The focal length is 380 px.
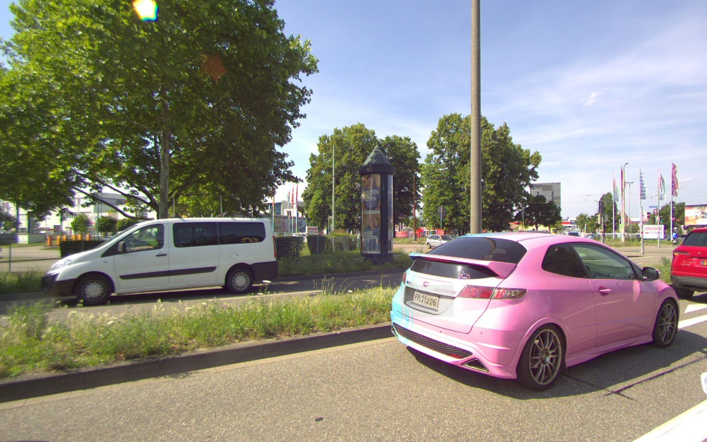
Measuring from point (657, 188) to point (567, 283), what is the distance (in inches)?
3060

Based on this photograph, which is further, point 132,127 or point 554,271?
point 132,127

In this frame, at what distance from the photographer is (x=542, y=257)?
3.98m

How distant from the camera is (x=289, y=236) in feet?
34.1

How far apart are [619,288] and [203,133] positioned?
58.1 ft

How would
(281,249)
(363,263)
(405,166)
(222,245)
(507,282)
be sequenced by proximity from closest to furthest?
(507,282) → (222,245) → (281,249) → (363,263) → (405,166)

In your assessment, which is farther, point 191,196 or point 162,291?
point 191,196

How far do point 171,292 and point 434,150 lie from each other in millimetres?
62175

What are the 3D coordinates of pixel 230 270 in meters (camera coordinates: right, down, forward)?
(-3.13, 1.20, 9.53)

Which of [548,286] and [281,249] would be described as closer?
[548,286]

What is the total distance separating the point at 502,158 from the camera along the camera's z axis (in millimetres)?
65975

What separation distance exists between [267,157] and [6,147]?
34.2ft

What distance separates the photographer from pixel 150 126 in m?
15.9

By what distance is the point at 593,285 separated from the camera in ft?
13.0

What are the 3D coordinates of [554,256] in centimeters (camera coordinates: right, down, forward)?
(220, 37, 409)

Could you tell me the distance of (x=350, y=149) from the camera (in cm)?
7155

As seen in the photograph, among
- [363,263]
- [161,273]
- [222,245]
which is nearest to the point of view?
[161,273]

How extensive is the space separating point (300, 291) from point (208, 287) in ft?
9.39

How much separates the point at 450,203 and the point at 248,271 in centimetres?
6203

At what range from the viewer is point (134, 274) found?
8519 mm

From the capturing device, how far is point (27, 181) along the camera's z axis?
1735 centimetres

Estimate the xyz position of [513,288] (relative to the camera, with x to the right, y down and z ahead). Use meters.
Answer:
(1.48, 0.61, 3.48)

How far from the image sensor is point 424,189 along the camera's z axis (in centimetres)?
6901
